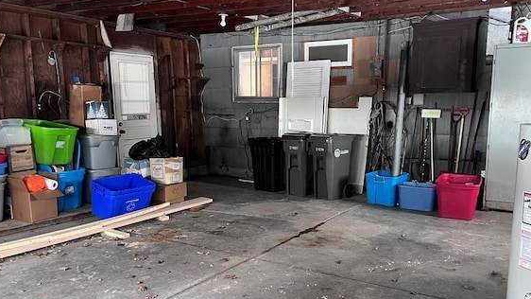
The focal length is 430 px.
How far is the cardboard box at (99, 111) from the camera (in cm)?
555.9
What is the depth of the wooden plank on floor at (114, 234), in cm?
441.4
